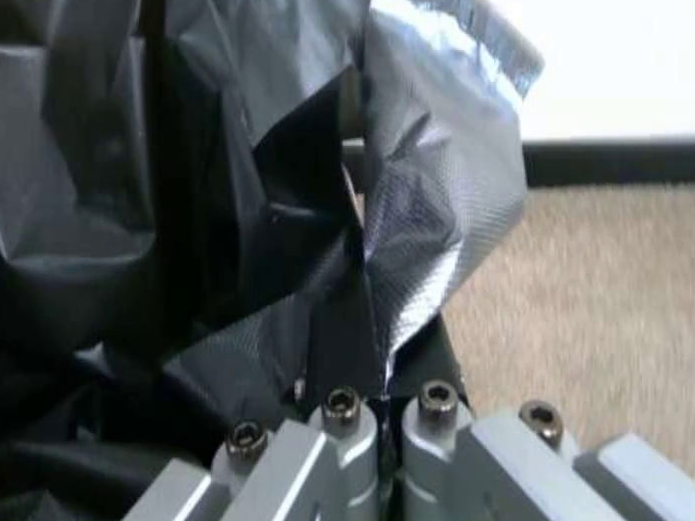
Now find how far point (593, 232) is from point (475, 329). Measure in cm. Best guess: 18.1 centimetres.
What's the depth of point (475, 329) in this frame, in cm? 49.1 centimetres from the camera.
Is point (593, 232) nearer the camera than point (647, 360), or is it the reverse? Point (647, 360) is nearer.
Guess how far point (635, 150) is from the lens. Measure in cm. Close to 56.5 centimetres.
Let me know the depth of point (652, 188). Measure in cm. 58.6 centimetres or so.
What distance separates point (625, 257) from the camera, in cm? Approximately 53.5 centimetres.
